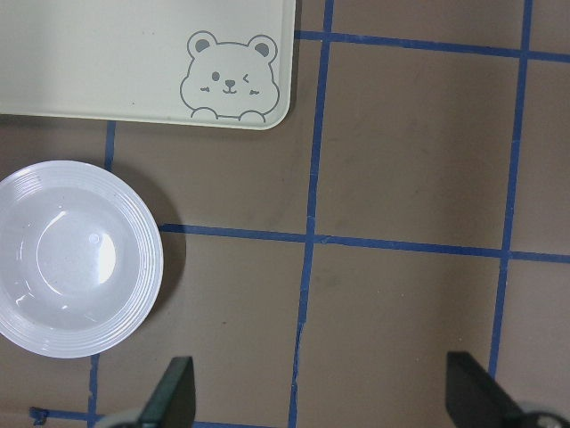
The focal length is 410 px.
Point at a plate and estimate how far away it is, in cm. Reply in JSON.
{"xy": [82, 245], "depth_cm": 48.8}
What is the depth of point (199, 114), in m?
0.487
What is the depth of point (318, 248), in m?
0.498
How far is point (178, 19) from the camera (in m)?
0.482
